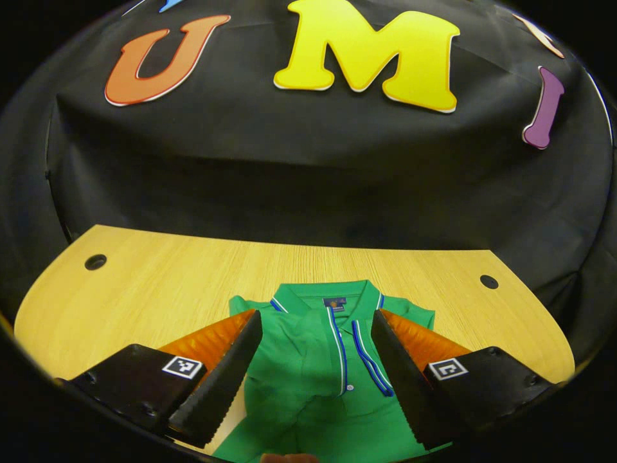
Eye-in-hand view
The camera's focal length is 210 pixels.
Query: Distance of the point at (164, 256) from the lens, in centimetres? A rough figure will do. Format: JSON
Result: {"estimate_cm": 31}
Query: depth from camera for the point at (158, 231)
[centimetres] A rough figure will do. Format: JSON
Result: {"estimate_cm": 40}
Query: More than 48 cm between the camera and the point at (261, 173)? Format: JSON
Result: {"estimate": false}
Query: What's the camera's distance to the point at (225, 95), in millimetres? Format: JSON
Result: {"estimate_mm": 254}
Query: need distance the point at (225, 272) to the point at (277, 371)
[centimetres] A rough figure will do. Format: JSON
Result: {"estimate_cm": 19}
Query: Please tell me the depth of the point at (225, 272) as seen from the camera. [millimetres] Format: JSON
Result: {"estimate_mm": 302}
